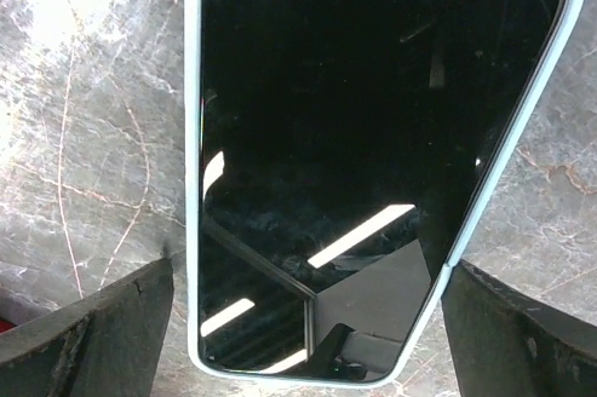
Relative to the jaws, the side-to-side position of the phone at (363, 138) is 14 millimeters right.
